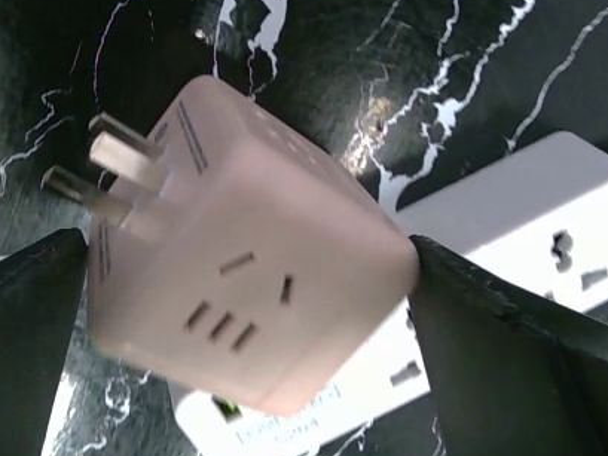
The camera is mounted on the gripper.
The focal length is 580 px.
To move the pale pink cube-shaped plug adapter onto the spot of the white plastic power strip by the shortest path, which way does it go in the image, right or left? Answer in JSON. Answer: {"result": "right"}
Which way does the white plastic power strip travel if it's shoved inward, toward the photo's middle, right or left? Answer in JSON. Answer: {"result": "left"}
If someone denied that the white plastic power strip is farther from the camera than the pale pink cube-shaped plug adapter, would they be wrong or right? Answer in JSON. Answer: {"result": "wrong"}
